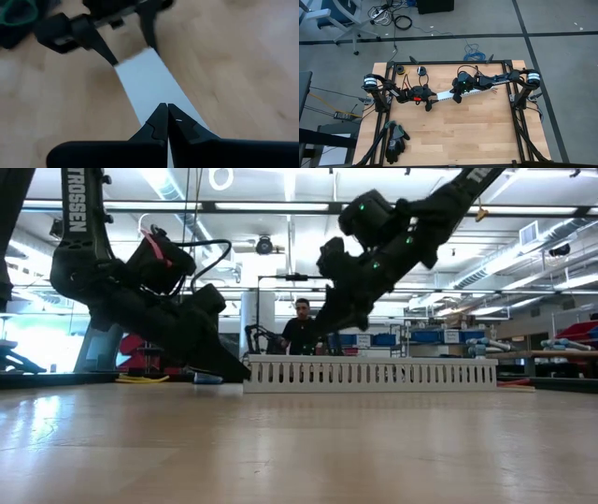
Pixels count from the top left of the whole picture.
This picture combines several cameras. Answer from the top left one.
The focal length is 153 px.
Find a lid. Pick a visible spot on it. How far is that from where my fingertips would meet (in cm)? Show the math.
Where the fingertips would meet: pixel (165, 110), depth ≈ 10.9 cm
Lid: pixel (145, 80), depth ≈ 16.8 cm
Forward = object depth - fingertip depth = 16.8 - 10.9 = 5.9 cm
Right of the fingertips ≈ -1.6 cm
Down from the fingertips ≈ -2.4 cm
Total distance = √(forward² + right² + down²) = √(5.9² + (-1.6)² + (-2.4)²) = 6.6 cm
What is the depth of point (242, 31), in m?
0.22
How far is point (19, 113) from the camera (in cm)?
25.0
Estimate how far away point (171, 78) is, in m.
0.16
